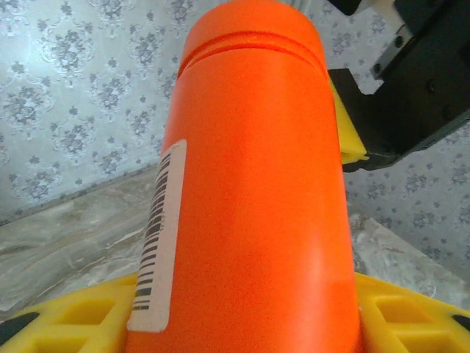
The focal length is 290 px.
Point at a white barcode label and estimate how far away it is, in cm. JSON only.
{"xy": [150, 305], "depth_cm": 5.5}
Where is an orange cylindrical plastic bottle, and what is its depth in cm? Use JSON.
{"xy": [263, 276], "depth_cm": 5.1}
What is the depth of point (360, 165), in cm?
16.6
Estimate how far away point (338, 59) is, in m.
0.640
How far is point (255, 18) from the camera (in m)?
0.075
